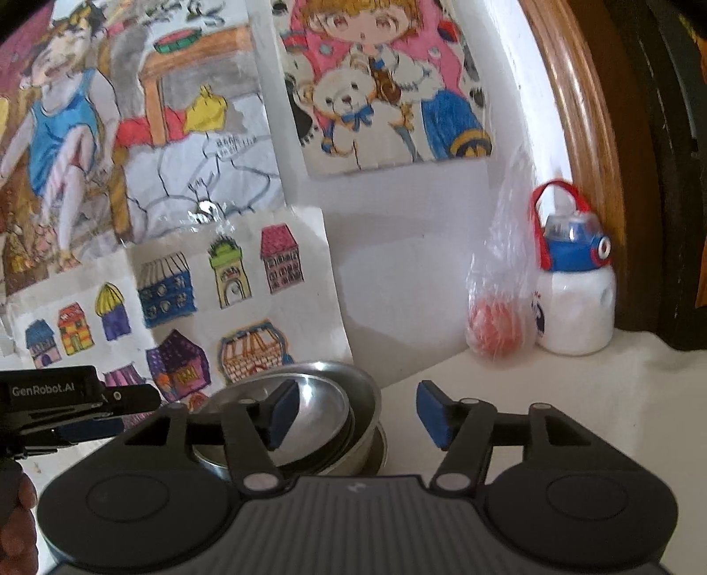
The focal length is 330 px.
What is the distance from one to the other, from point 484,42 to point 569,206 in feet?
0.909

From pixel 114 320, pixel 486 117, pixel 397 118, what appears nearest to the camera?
pixel 114 320

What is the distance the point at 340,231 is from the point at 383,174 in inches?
3.16

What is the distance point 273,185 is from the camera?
11.53 inches

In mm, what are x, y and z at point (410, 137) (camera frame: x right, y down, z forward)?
(60, -193, 334)

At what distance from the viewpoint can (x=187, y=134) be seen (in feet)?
0.815

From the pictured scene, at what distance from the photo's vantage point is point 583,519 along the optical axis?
0.122ft

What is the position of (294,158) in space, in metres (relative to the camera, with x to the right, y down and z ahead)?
(-0.063, -0.146, 0.294)

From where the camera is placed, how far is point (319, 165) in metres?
0.304

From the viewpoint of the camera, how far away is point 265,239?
0.989 ft

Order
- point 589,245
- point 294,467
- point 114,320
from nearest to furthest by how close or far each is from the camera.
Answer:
point 294,467
point 114,320
point 589,245

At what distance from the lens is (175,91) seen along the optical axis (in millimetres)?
230

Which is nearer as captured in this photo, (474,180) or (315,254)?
(315,254)

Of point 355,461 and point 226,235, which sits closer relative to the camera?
point 355,461

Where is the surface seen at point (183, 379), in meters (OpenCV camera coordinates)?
(-0.179, 0.074, 0.294)

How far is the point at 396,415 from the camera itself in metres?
0.324

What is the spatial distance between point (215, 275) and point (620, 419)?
0.405 meters

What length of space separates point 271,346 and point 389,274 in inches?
5.91

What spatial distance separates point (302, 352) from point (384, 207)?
17.8cm

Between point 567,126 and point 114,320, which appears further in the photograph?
point 567,126

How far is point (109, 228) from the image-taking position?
0.238 m

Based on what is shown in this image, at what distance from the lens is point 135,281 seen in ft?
0.839

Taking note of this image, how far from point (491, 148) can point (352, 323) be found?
0.299 m
